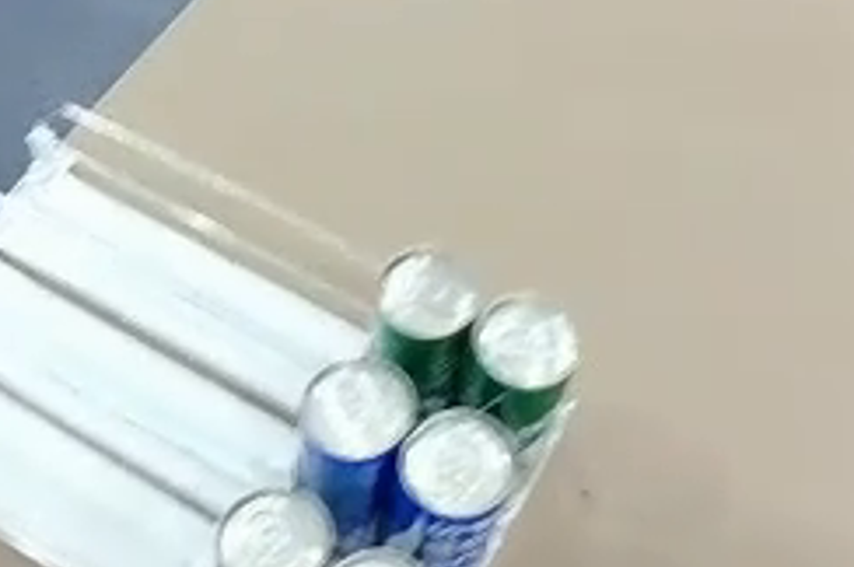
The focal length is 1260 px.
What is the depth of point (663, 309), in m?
0.780
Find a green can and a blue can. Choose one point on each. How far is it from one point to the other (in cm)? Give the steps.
Green can: at (523, 341), depth ≈ 59.8 cm
Blue can: at (358, 411), depth ≈ 57.3 cm
Gap in the image plane ≈ 8.5 cm
Depth gap = 59.8 - 57.3 = 2.5 cm
Straight-line distance = sqrt(gap in the image plane^2 + depth gap^2) = sqrt(8.5^2 + 2.5^2) = 8.9 cm
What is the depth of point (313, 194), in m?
0.811
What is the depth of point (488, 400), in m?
0.617
